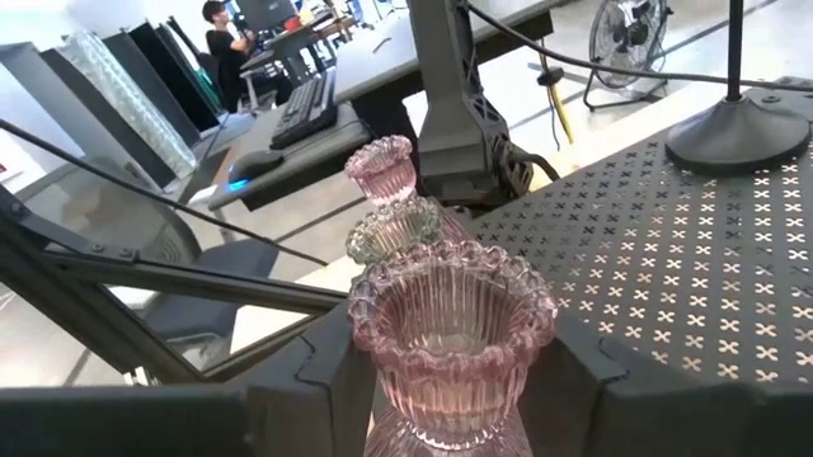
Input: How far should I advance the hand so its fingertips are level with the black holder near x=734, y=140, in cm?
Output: 14.3
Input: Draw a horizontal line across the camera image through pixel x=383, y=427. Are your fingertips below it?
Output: no
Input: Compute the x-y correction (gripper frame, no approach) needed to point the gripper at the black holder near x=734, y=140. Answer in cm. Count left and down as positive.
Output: -18.2, -2.2
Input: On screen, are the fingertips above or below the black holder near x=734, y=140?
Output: below
